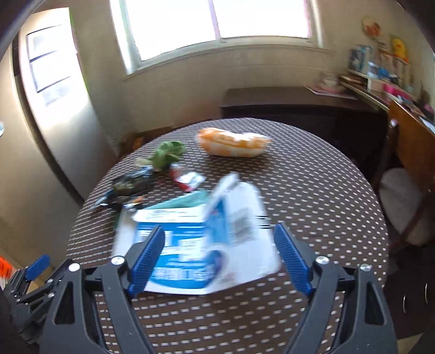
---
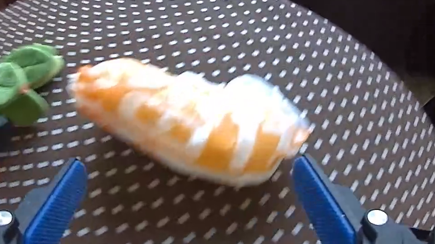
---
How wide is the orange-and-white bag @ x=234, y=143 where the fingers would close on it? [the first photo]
About 0.042 m

